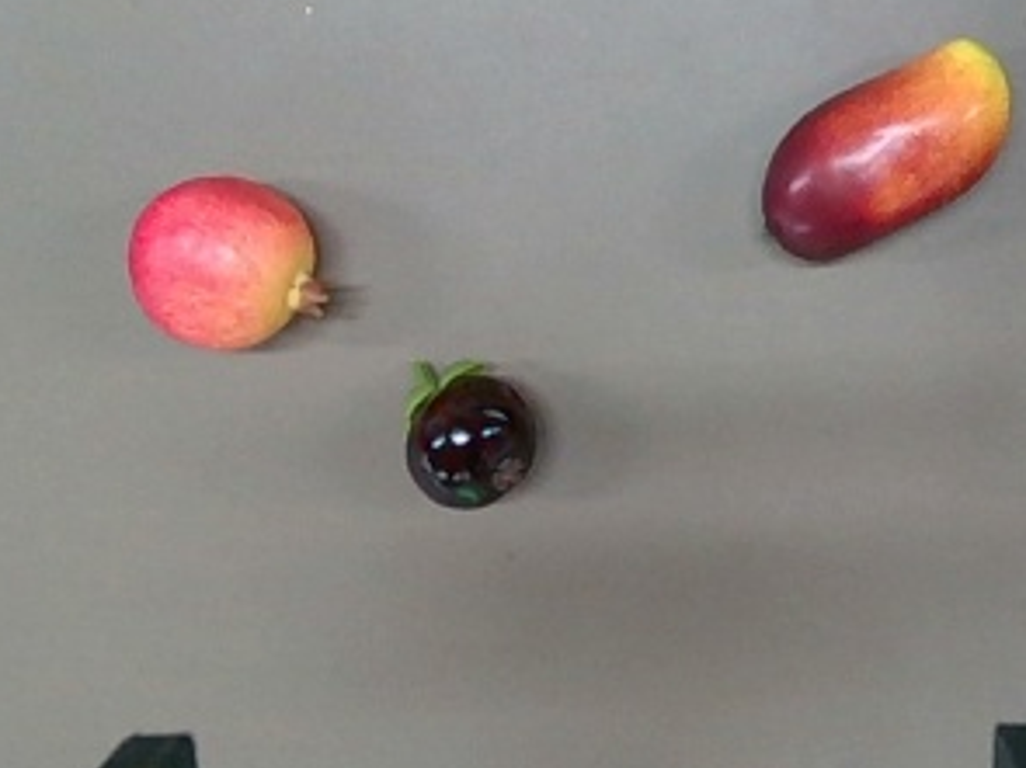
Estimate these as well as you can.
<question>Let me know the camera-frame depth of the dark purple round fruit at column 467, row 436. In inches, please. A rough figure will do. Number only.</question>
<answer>23</answer>
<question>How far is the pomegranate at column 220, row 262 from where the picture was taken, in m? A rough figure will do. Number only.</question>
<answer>0.57</answer>
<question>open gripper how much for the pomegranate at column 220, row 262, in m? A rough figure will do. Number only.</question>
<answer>0.08</answer>
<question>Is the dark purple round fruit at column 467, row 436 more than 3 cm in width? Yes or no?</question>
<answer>Yes.</answer>
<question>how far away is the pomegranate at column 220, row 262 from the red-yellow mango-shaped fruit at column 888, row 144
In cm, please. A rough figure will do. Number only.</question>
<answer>29</answer>
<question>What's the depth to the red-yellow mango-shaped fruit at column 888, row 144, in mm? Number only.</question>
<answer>563</answer>
